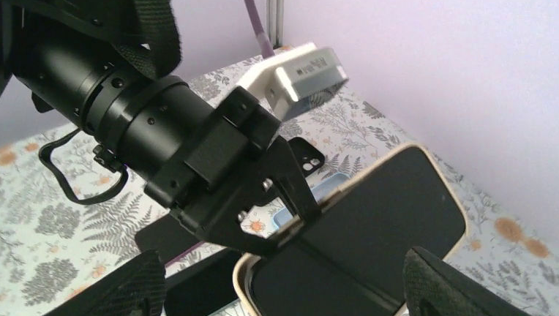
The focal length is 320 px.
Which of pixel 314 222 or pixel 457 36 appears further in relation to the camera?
pixel 457 36

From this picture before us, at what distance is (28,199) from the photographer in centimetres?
48.4

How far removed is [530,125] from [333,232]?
1.311 feet

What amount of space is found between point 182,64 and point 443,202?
657mm

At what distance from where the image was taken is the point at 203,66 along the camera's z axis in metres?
0.754

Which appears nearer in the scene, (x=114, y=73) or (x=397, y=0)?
(x=114, y=73)

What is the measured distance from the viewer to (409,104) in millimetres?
570

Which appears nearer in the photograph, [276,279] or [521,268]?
[276,279]

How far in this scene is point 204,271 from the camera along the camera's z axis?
412 mm

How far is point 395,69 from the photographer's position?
1.840 feet

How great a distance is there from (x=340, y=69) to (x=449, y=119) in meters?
0.410

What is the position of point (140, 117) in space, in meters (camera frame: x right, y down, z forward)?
(-0.069, -0.020, 0.156)

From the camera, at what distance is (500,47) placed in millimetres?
406

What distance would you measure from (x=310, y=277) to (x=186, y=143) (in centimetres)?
9.3

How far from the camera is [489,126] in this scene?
0.464 m

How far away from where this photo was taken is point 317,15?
669 mm

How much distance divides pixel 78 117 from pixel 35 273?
0.373 meters

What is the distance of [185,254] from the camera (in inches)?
17.01

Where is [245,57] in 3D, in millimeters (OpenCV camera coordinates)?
(-88, -260, 813)

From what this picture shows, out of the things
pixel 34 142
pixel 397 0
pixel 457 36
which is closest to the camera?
pixel 457 36

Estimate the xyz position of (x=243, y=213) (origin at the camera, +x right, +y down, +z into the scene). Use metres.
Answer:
(-0.018, 0.027, 0.156)

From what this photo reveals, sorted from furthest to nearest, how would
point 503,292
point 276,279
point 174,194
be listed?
point 503,292 > point 276,279 > point 174,194

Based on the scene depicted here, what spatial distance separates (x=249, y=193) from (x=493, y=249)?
452mm
